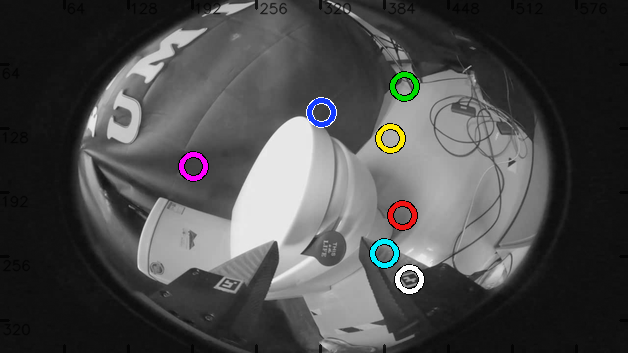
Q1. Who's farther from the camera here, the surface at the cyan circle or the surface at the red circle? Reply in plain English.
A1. The surface at the red circle is the more distant one.

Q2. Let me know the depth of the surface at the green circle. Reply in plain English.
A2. Somewhere near 69.9 centimeters.

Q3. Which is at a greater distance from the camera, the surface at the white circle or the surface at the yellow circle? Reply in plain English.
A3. Looks like the surface at the yellow circle.

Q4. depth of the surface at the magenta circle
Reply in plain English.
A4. The depth is 56.2 centimeters.

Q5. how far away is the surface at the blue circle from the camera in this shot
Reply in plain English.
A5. 61.6 centimeters.

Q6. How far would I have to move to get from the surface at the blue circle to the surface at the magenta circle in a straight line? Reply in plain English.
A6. About 63.1 centimeters apart.

